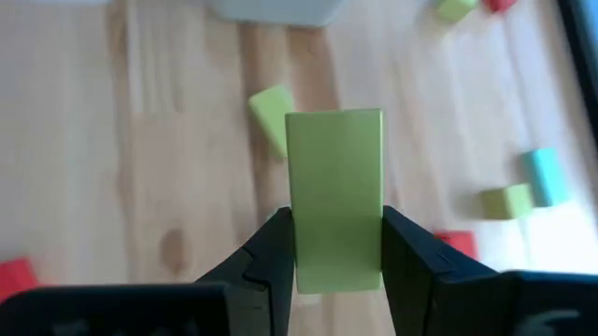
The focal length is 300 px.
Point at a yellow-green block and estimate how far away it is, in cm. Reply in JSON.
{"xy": [507, 201], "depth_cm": 28.4}
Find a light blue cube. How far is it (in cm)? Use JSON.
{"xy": [548, 186], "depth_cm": 32.4}
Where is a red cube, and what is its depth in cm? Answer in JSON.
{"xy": [460, 239], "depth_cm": 27.2}
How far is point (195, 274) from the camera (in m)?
0.23
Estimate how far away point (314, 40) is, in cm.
29.4
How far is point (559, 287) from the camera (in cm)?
3.5
